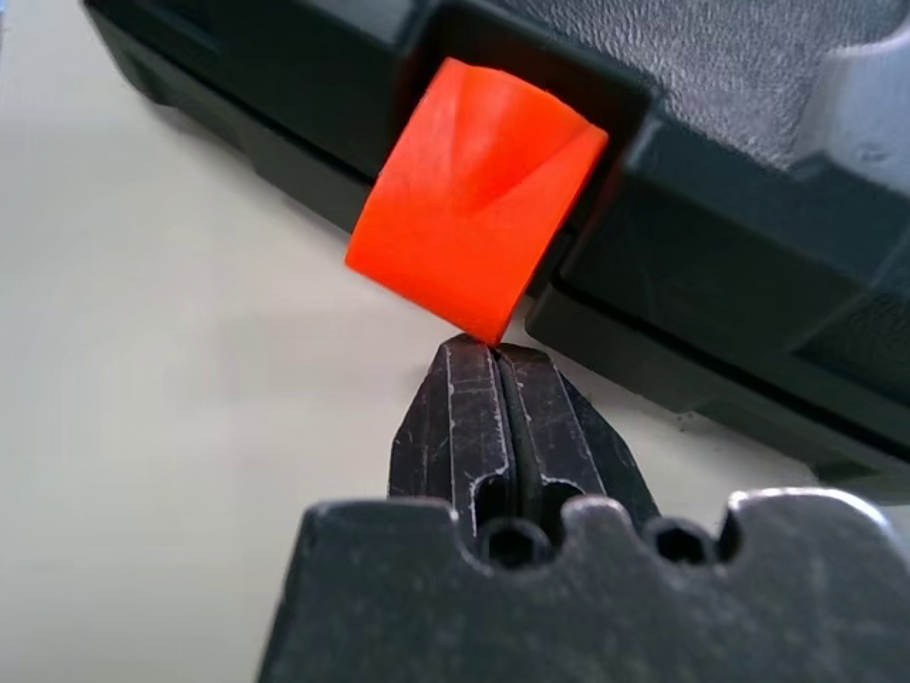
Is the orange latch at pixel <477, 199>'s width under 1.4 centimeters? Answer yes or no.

No.

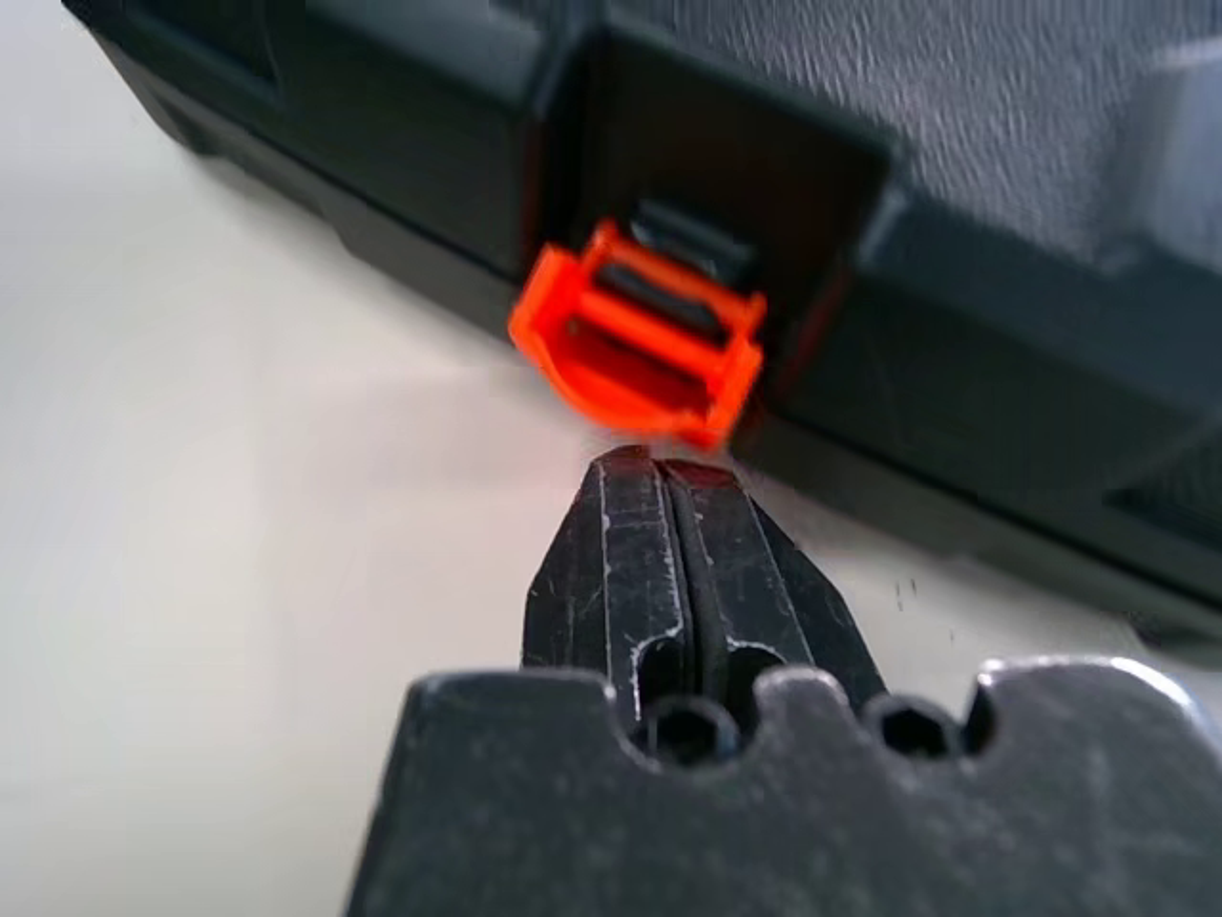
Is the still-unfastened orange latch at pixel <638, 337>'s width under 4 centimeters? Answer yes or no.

Yes.

